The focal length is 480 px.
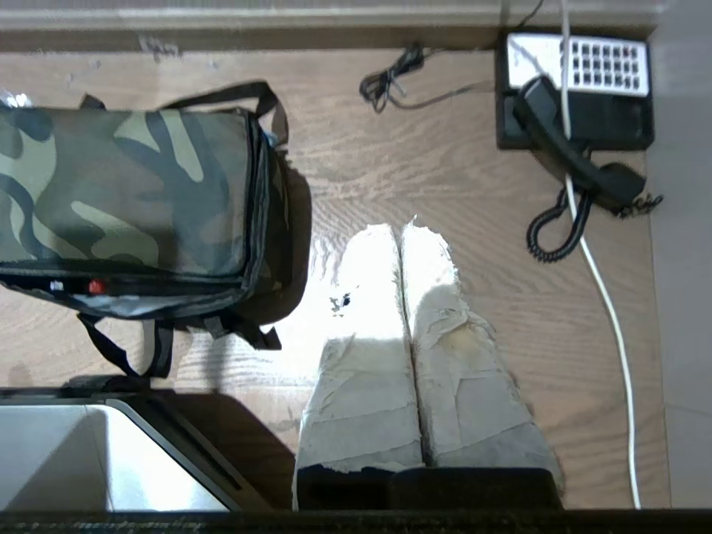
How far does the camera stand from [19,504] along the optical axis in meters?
0.402

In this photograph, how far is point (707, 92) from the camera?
0.565 m

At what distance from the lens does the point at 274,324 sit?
673 mm

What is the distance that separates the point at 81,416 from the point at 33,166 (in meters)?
0.290

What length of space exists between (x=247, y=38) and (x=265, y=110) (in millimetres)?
109

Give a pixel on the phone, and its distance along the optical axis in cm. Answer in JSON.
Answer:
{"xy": [576, 67], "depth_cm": 66.6}

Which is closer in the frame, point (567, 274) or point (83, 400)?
point (83, 400)

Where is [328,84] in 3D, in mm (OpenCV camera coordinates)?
(-41, -276, 722)

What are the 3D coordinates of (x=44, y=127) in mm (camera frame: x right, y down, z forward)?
(-344, -154, 523)

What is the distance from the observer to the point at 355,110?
716mm

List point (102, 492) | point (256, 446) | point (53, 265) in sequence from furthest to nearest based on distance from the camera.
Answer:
point (256, 446) → point (53, 265) → point (102, 492)

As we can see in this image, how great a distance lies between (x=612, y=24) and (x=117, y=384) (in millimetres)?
811

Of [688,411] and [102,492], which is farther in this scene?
[688,411]

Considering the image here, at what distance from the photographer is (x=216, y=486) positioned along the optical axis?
1.361 feet

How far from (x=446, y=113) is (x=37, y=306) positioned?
0.661m

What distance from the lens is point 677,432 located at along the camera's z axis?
620 mm

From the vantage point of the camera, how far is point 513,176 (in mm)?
696

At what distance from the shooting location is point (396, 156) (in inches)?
27.74
